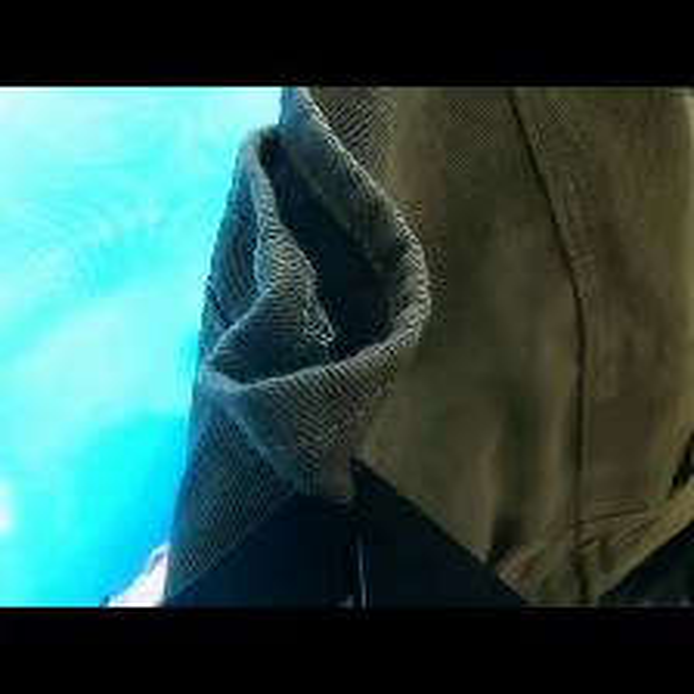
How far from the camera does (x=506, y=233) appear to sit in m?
0.26

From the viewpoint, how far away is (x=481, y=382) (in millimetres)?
283

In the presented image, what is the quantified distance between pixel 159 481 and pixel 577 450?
189mm

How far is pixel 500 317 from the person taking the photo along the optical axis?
27.5 cm

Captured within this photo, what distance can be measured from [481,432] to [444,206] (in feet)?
0.30

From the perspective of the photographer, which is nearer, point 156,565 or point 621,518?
point 156,565

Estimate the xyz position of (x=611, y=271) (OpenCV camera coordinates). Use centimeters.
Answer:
(11.2, -3.4, 28.9)

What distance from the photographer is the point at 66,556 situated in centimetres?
20.3

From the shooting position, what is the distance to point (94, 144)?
0.618 ft

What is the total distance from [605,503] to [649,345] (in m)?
0.08

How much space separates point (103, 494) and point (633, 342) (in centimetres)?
22.2

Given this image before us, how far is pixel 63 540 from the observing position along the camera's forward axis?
0.662 ft

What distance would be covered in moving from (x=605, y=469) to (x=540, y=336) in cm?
9.1

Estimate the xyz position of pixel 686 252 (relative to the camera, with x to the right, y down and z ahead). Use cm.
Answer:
(14.7, -4.3, 30.1)

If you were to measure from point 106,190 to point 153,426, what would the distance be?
0.07m

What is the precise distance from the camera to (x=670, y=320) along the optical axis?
0.32 meters

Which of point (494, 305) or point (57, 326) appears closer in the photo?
point (57, 326)

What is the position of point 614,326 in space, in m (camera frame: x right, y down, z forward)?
(0.118, -0.013, 0.302)

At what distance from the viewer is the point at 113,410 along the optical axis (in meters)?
0.21

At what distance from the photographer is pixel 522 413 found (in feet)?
0.97

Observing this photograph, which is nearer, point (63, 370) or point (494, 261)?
point (63, 370)
